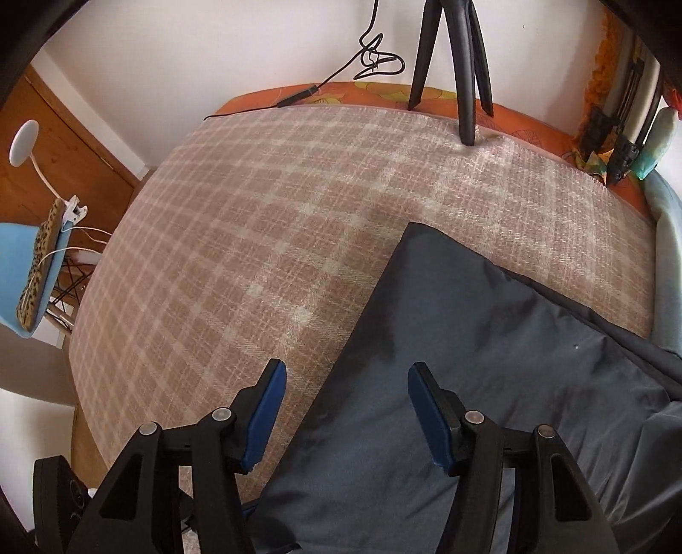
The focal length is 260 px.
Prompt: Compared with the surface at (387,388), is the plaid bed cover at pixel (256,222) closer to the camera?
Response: no

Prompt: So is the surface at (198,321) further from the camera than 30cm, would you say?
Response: no

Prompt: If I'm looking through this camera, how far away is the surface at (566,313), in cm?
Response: Roughly 12.1cm from the viewpoint.

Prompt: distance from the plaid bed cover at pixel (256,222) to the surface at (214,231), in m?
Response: 0.051m

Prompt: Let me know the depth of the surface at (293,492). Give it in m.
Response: Approximately 0.124m.

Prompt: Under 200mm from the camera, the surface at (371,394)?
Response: yes

